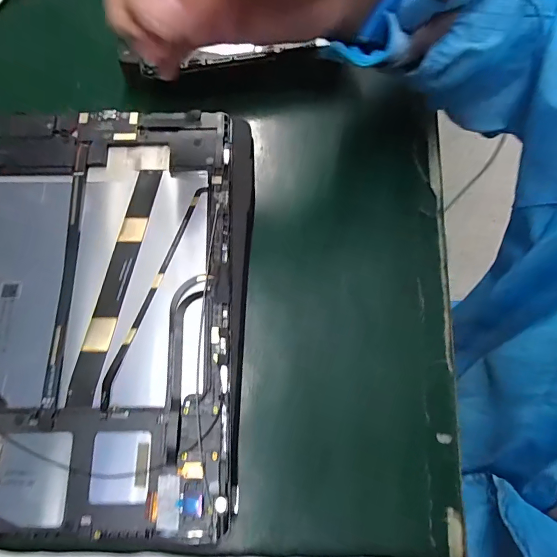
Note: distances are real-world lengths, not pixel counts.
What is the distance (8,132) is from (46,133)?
0.023 m

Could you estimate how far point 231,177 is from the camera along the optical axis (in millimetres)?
239

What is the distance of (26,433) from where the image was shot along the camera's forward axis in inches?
6.76

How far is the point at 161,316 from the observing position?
0.662ft

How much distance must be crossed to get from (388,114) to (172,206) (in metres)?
0.165

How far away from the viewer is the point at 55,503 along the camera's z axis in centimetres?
15.9

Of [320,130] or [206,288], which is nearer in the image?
[206,288]

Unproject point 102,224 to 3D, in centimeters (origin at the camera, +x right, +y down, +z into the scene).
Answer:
(-10.2, -3.0, 22.2)

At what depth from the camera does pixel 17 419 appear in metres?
0.174

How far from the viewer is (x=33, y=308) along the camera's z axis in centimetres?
19.9

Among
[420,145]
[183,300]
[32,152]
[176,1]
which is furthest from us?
[420,145]

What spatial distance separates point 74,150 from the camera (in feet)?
0.783

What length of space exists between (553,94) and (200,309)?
0.678 ft

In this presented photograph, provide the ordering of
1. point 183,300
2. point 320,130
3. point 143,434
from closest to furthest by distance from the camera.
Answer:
point 143,434
point 183,300
point 320,130

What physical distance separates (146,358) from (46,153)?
14.3cm

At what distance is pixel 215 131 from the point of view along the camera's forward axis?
0.251 metres

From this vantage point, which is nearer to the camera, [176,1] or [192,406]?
[176,1]

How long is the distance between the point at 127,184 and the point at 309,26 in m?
0.125

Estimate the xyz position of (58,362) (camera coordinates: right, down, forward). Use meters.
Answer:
(-0.114, 0.044, 0.187)

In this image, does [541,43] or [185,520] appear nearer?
[185,520]

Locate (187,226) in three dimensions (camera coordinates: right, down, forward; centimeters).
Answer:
(-5.4, -2.8, 22.5)

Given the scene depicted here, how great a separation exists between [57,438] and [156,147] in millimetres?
173

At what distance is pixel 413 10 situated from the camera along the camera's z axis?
7.79 inches
